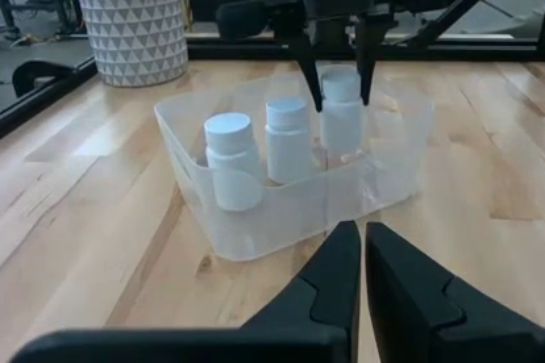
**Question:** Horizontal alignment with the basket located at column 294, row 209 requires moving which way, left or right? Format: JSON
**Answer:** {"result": "left"}

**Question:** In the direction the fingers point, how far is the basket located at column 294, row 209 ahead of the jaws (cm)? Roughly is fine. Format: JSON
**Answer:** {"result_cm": 18}

